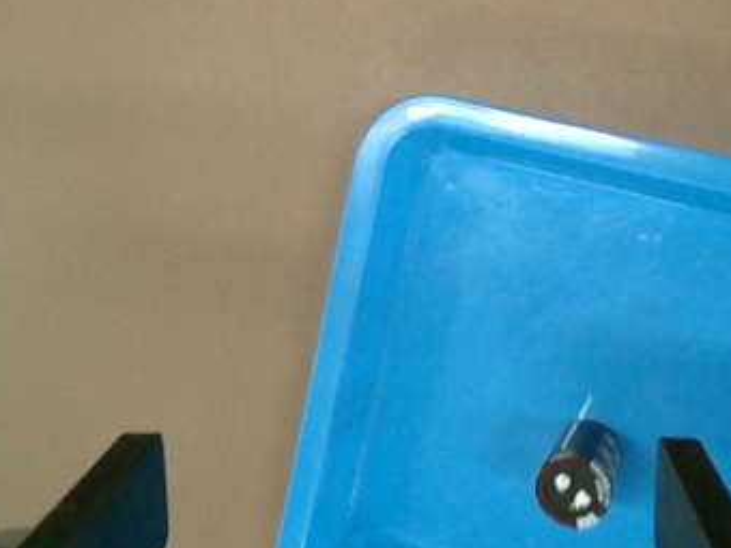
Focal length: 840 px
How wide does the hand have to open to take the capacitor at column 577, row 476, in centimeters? 3cm
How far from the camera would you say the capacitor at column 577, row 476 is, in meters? 0.33m
